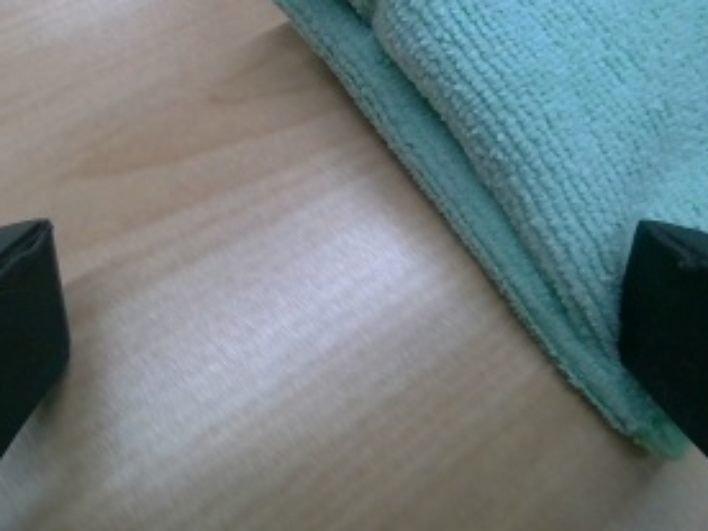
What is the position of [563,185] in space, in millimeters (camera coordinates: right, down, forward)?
(32, -12, 87)

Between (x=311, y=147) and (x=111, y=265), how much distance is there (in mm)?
46

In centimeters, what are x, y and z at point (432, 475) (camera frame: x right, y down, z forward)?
(1.2, 3.4, 9.3)

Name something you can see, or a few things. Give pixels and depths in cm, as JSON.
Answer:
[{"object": "green microfibre cloth", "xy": [581, 83], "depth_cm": 9.2}]

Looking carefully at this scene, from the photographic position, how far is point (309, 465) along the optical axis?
9.1cm

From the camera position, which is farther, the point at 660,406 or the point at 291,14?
the point at 291,14

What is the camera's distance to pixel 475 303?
0.346 feet

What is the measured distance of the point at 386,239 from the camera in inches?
4.25

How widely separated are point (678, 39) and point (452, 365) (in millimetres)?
70

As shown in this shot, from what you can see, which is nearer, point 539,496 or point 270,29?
point 539,496

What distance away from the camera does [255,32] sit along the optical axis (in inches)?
4.85

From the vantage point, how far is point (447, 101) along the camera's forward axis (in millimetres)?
90

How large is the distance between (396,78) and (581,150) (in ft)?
0.109

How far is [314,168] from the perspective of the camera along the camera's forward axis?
0.112m

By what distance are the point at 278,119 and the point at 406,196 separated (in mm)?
31

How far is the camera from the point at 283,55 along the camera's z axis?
122mm

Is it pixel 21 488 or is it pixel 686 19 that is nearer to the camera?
pixel 21 488

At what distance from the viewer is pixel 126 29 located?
0.119 metres
